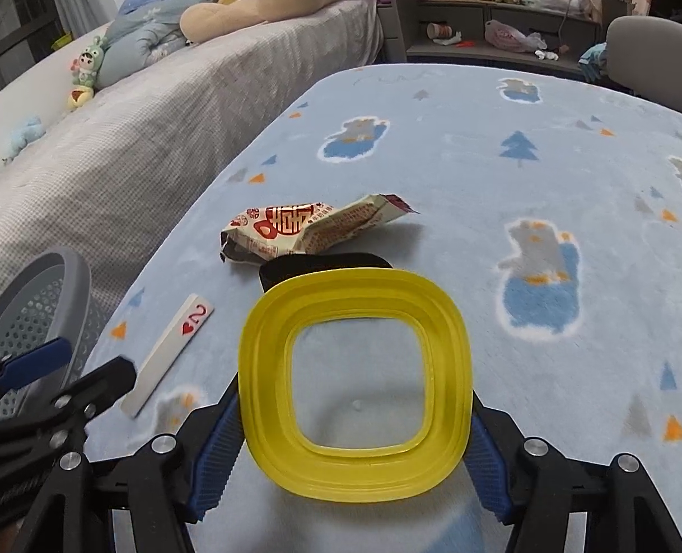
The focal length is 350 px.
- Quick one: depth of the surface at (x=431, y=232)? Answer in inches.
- Maybe 8.1 inches.
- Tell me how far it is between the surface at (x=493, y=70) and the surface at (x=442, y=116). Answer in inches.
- They're about 7.7 inches apart.
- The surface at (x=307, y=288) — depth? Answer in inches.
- I'd say 4.3 inches.
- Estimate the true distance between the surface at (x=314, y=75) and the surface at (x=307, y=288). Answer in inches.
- Close to 37.0 inches.
